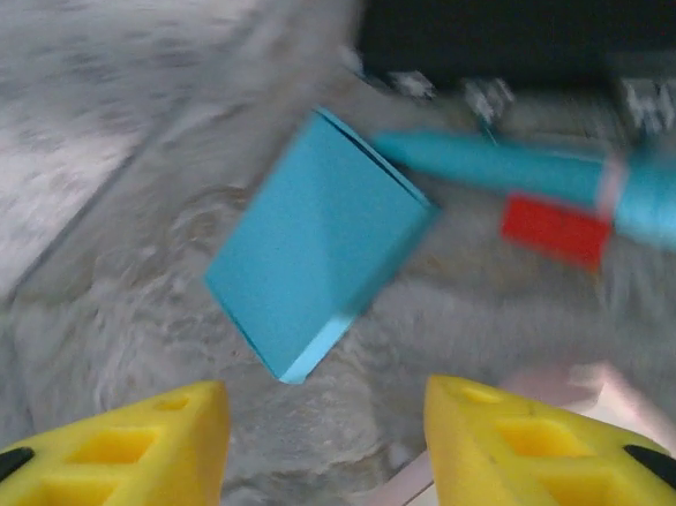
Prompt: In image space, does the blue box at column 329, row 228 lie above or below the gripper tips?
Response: above

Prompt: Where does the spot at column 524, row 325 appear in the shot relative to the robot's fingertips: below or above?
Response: above

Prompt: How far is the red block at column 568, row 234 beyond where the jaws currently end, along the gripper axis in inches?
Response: around 7.0 inches

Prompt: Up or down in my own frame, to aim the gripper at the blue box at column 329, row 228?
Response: down

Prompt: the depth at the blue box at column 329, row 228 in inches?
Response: around 14.4 inches

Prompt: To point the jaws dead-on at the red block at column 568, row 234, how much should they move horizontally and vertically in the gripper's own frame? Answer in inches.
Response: right by 6.0 inches, down by 1.9 inches

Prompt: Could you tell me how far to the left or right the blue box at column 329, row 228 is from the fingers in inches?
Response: right by 0.2 inches

